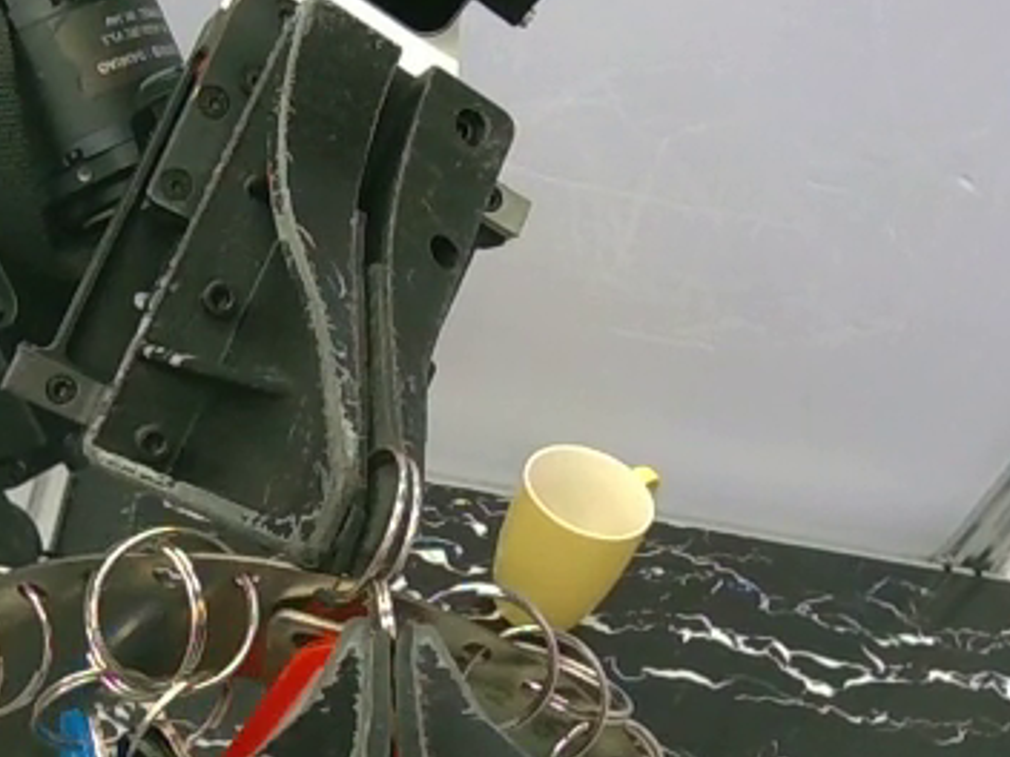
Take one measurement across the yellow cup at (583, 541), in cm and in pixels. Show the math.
Physical span ~ 7.5 cm
Edge pixels: (508, 513), (628, 558)
Span in pixels = sqrt((628 - 508)**2 + (558 - 513)**2) = 128 px
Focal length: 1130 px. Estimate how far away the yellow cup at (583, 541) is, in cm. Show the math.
Distance = focal length * physical span / span in pixels = 1130 * 7.5 / 128 = 66.2 cm
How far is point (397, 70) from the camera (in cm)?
22.6
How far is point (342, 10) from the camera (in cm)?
21.6
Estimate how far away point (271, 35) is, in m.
0.222
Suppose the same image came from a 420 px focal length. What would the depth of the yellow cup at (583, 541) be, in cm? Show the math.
Distance = focal length * physical span / span in pixels = 420 * 7.5 / 128 = 24.6 cm
